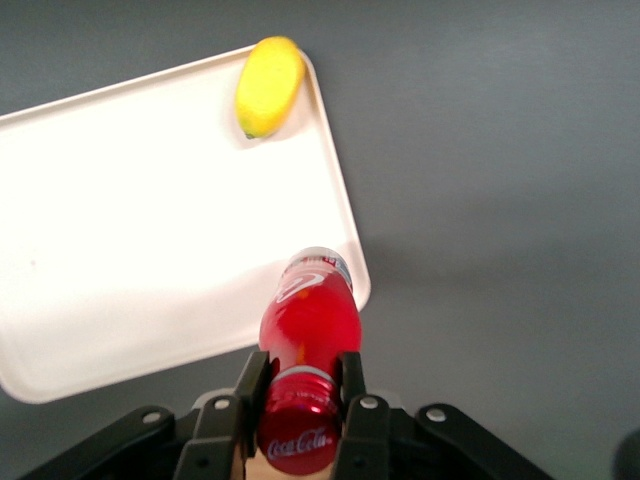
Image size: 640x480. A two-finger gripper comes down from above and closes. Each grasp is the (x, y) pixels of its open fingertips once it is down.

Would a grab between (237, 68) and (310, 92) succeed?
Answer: Yes

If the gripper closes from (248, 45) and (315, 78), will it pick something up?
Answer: Yes

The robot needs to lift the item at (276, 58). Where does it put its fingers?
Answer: [[232, 77], [305, 110]]

